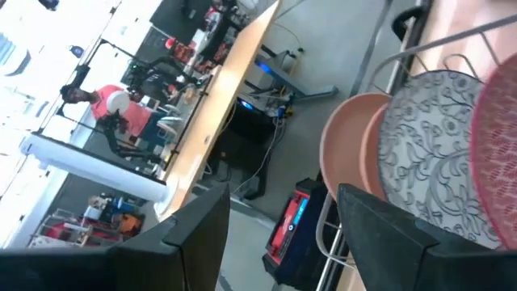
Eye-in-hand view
[INFO] L/R offset from the jaws to the pink plate seen at 494,118: right 18 cm
[INFO] forward reach from the jaw tips to the pink plate seen at 494,118: 12 cm
